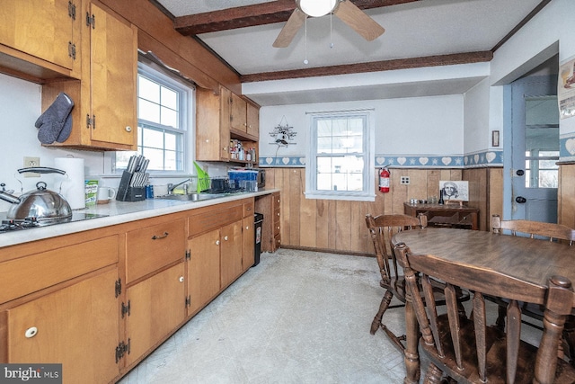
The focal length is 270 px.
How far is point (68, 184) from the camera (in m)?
1.69
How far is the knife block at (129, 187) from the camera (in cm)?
213.3
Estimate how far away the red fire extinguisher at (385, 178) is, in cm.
382.6
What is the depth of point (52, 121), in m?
1.66
